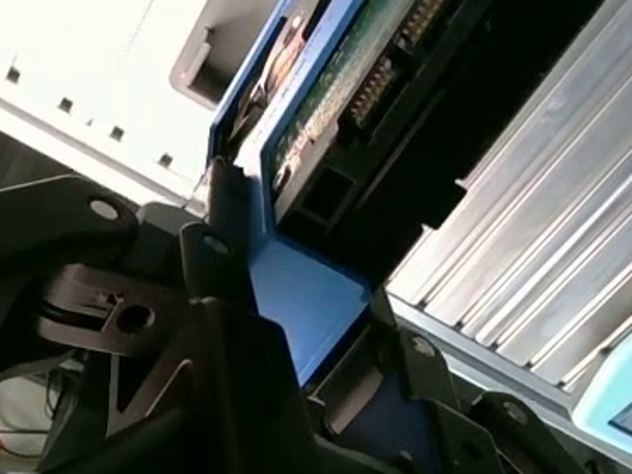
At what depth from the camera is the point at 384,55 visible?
117mm

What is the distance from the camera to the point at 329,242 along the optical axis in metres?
0.129

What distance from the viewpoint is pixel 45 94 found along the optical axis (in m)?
0.459

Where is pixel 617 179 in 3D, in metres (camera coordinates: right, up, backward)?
(0.221, 0.041, -0.530)

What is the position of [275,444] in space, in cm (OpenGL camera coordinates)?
(-0.5, -2.4, -7.7)

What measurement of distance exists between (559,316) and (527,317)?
2.7 centimetres

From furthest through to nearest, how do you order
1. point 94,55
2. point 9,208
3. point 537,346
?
point 537,346 → point 94,55 → point 9,208

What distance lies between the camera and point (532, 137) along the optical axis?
50.8cm

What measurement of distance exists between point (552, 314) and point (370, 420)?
501 millimetres

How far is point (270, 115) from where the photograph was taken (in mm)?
173

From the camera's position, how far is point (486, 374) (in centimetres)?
60.4

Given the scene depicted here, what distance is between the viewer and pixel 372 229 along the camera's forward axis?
12.7 centimetres

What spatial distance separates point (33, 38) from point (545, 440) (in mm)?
429

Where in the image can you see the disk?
(375, 45)

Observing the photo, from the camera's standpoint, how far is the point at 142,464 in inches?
2.82

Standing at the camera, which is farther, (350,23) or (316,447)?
(350,23)

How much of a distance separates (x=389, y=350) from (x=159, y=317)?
1.74 inches

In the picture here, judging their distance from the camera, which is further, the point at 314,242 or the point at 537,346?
the point at 537,346
